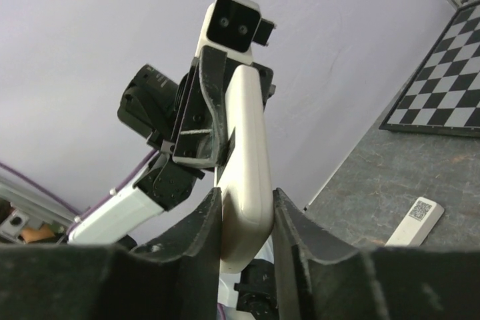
The QR sticker is how far from the camera? A rough figure will do. Tell me briefly. -> In this image, the depth of the QR sticker is roughly 42 centimeters.
In this picture, the QR sticker is left of the gripper or right? Tell me briefly. -> The side of the gripper that the QR sticker is on is the right.
